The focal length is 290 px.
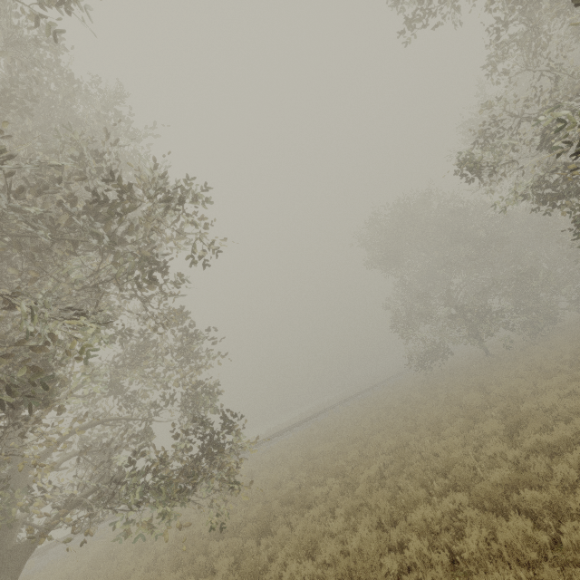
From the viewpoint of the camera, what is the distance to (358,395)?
34.9 m

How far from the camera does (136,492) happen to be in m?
7.03

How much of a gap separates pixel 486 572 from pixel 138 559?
11.6 m

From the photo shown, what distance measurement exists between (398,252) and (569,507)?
24482mm

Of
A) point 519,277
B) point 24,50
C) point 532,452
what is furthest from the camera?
point 519,277

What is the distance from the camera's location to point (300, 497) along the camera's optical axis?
9.97 metres

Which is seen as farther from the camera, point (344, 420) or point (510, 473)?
point (344, 420)

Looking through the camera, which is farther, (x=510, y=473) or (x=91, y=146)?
(x=91, y=146)

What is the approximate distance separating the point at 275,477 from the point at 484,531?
1103cm

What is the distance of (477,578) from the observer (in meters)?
4.66

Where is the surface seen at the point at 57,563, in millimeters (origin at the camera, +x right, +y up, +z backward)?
(-11961, -14059, -14922)

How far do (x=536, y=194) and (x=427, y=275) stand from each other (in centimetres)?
2340

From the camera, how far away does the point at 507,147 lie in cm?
803

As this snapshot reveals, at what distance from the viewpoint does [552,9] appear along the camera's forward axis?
7.19m

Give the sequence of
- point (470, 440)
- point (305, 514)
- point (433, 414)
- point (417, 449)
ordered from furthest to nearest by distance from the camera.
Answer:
point (433, 414) > point (417, 449) > point (470, 440) > point (305, 514)

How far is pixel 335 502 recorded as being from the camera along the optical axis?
30.7 feet

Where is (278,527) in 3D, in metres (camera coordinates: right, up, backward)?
(-0.36, -7.61, -9.27)

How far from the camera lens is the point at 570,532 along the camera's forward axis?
4.73 metres

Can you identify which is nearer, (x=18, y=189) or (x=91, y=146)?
(x=18, y=189)

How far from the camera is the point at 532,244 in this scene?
26.1 m
